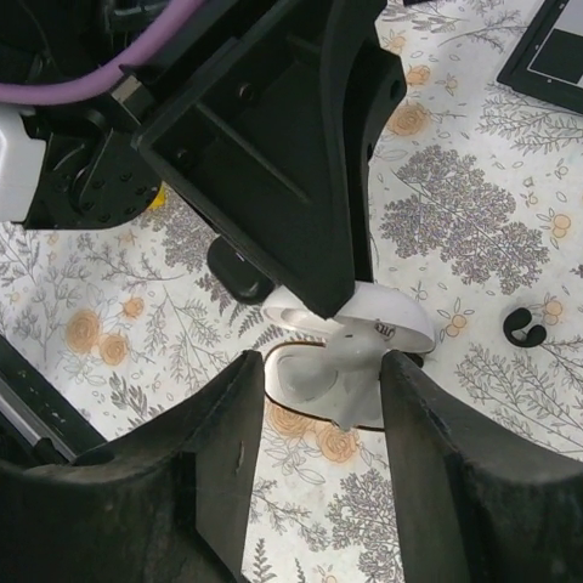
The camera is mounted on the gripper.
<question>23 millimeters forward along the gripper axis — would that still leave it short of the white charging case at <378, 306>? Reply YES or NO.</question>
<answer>NO</answer>
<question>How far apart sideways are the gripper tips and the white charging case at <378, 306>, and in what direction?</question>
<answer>16 millimeters right</answer>
